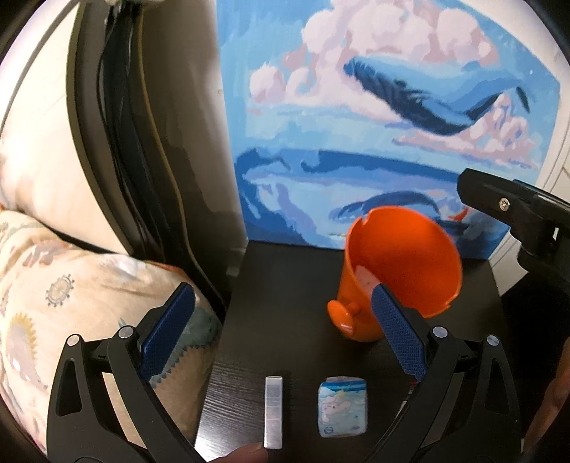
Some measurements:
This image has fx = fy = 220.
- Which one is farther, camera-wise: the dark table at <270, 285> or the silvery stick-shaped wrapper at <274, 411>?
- The dark table
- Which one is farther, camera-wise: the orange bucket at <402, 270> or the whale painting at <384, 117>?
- The orange bucket
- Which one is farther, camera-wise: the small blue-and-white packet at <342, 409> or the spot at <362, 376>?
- The spot at <362, 376>
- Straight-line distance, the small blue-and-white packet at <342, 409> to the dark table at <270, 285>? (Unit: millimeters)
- 204 mm
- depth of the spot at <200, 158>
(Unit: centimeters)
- 31.5 cm
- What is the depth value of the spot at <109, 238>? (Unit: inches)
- 10.3 in
